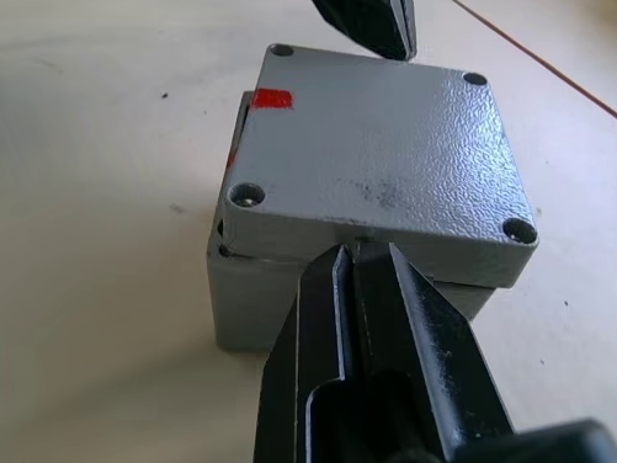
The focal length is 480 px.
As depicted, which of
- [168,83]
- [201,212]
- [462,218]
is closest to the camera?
[462,218]

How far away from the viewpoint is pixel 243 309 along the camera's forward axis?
0.394 feet

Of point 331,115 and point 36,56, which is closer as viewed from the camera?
point 331,115

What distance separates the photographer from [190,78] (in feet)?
0.75

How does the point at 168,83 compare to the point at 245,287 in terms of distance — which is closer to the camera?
the point at 245,287

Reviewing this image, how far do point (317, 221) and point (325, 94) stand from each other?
0.05 meters

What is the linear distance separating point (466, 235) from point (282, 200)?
0.128ft

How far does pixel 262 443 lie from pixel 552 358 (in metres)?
0.11

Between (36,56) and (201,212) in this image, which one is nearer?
(201,212)

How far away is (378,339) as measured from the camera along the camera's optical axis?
66 millimetres

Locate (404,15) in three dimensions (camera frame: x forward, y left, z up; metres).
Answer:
(0.150, -0.030, 0.067)

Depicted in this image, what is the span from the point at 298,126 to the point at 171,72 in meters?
0.13

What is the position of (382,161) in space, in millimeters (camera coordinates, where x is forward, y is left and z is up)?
(116, -18, 17)

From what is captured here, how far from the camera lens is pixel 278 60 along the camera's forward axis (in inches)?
5.75

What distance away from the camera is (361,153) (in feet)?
0.39

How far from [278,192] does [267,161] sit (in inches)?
0.41

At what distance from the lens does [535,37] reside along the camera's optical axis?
315mm

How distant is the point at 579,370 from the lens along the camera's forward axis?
14.0 cm

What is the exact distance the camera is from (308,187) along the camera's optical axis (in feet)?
0.35

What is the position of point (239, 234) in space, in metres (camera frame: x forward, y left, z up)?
(0.103, 0.015, -0.001)

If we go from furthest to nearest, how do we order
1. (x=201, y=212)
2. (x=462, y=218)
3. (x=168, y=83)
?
(x=168, y=83) → (x=201, y=212) → (x=462, y=218)

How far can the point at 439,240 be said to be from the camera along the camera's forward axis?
100mm

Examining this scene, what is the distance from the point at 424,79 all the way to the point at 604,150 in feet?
0.44
